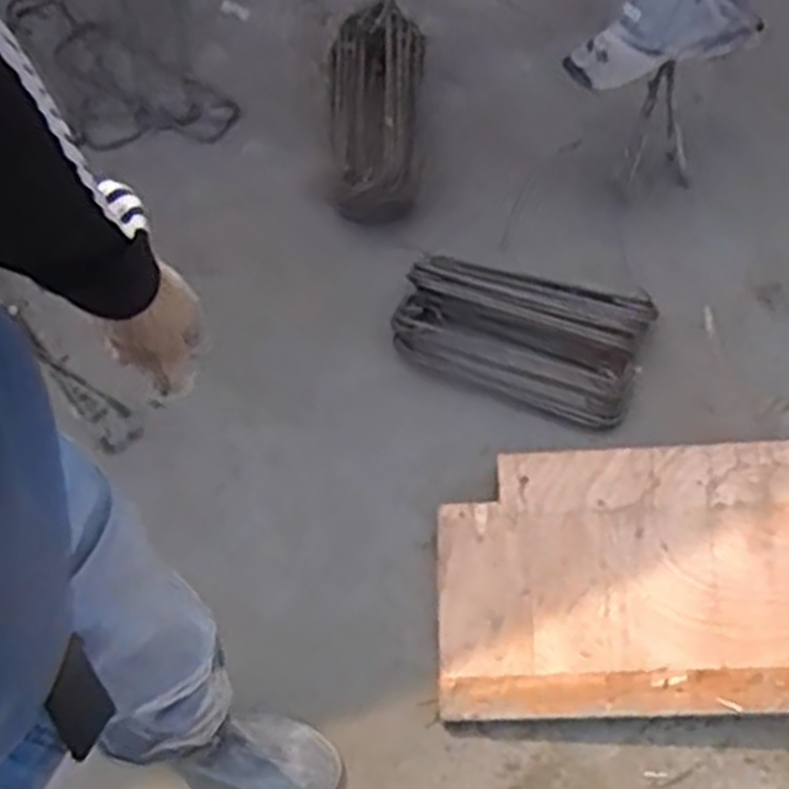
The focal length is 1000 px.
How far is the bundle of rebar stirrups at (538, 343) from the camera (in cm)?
158.6
